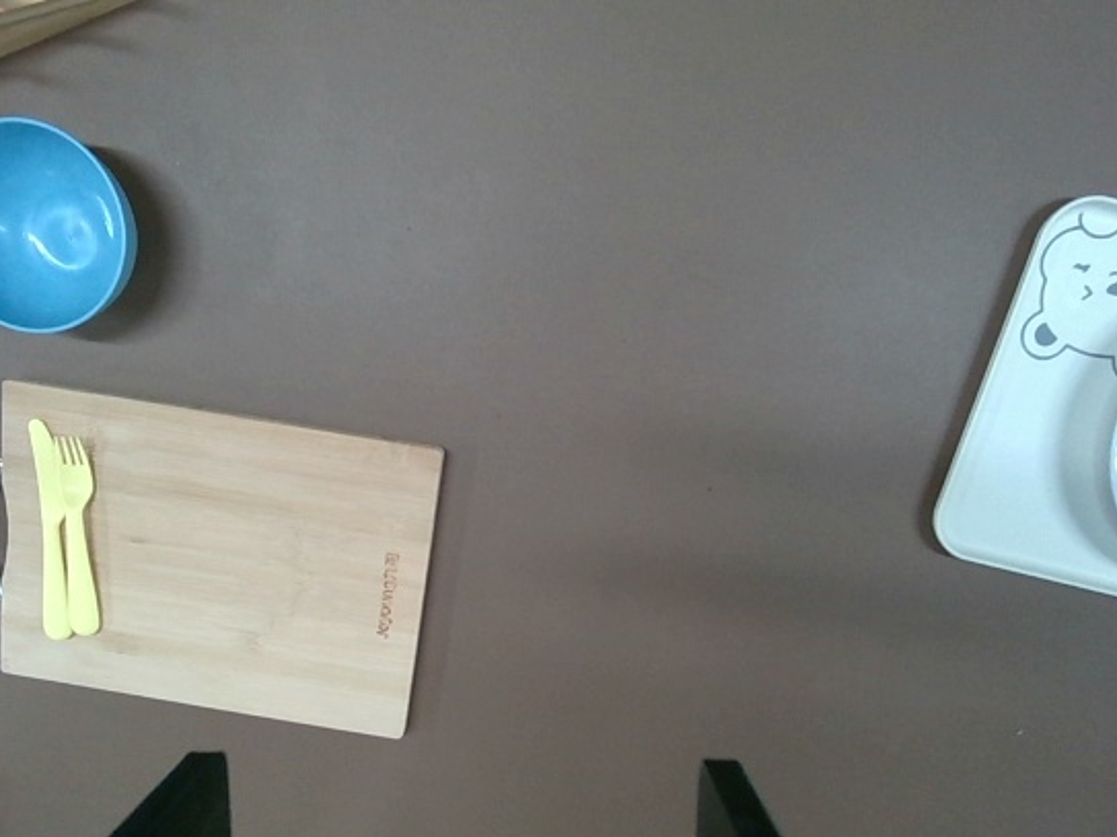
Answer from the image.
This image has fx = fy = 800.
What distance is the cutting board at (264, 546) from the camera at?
Approx. 608mm

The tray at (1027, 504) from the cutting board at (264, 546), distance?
Approx. 577mm

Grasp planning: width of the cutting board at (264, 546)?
Approx. 326mm

